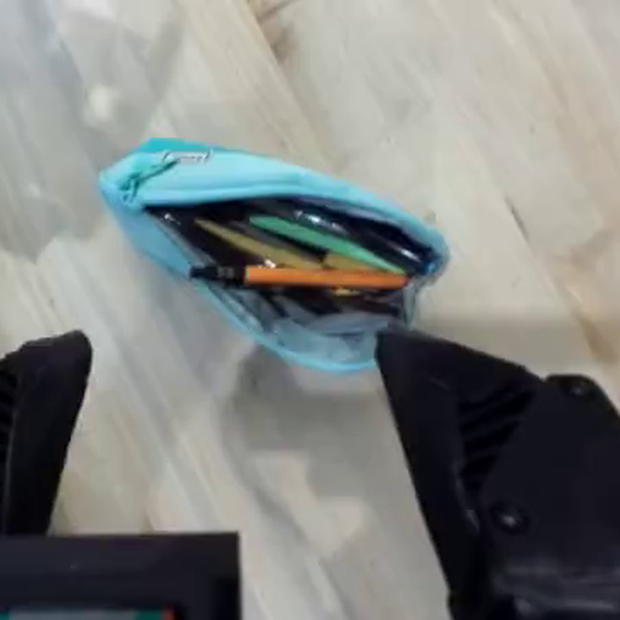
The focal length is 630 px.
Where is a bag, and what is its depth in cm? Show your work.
Position in the image: (186, 173)
Edges: (127, 157), (410, 323)
Size in the image = sqrt((410 - 127)^2 + (323 - 157)^2) = 328 px
True size: about 20.7 cm
Distance from the camera = focal length * true size / size in the image = 630 * 20.7 / 328 = 39.8 cm
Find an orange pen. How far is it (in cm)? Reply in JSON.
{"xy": [334, 274], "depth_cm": 39.1}
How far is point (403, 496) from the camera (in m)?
0.439
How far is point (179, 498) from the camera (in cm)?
47.6
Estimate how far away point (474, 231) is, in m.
0.425
